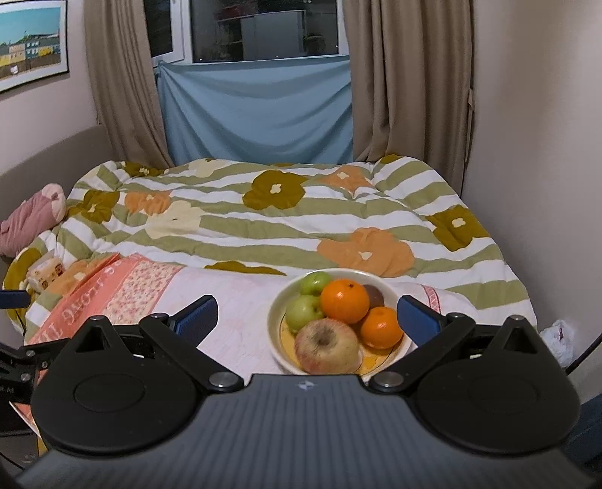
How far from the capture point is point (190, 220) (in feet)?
3.17

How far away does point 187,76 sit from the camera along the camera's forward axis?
4.479 ft

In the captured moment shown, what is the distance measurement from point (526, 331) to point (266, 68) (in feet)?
5.26

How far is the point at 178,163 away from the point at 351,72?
1174 mm

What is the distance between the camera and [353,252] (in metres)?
0.81

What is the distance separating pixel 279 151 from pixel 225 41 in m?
0.76

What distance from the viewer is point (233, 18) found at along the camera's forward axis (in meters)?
1.22

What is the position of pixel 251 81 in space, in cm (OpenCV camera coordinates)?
(-29.8, -83.8, 138.8)

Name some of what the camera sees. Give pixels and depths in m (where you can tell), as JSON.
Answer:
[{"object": "pink plush", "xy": [26, 220]}, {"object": "brown fruit", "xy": [374, 295]}, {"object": "large reddish apple", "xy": [326, 346], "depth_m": 0.285}, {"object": "cream bowl", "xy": [277, 316], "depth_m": 0.382}]

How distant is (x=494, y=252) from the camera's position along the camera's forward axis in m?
0.67

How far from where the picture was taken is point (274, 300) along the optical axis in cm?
38.7

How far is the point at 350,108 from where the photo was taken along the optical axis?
143.2 cm

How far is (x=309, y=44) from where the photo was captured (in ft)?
4.27

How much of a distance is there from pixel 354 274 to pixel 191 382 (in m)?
0.39

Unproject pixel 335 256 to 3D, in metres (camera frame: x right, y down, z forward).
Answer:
(0.086, 0.072, 0.792)

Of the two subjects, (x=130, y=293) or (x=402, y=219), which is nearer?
(x=130, y=293)

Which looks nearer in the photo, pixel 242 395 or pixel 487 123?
pixel 242 395
